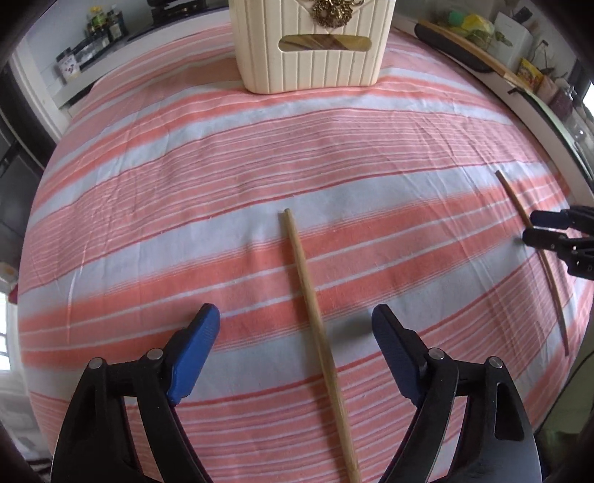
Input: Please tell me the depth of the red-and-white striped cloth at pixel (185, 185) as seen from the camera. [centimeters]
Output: 15.0
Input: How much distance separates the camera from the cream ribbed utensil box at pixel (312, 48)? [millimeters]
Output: 159
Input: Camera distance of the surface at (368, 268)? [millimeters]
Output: 128
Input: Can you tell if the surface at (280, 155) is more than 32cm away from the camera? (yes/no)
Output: No.
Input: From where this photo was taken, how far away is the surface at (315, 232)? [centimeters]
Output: 13.7
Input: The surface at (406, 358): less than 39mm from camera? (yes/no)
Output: No.
